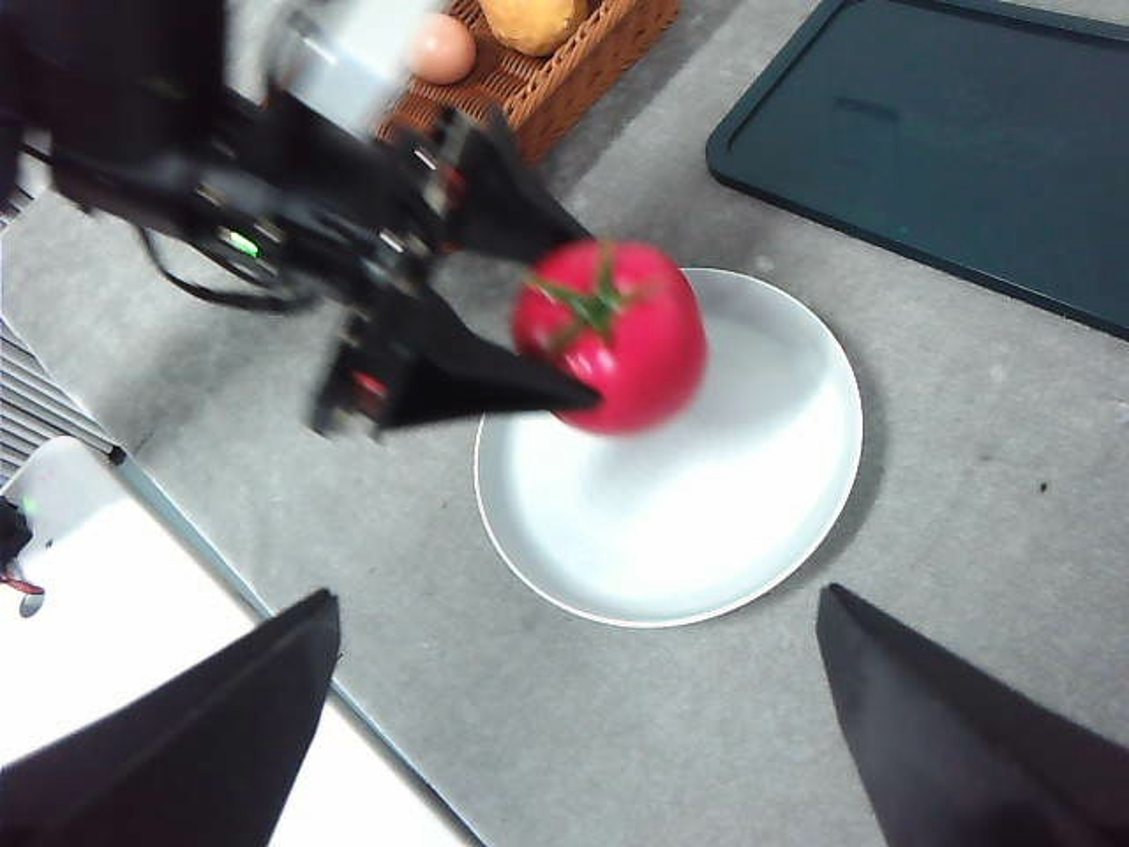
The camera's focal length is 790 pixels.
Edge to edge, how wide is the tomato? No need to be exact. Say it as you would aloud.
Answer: Fifty-six millimetres.
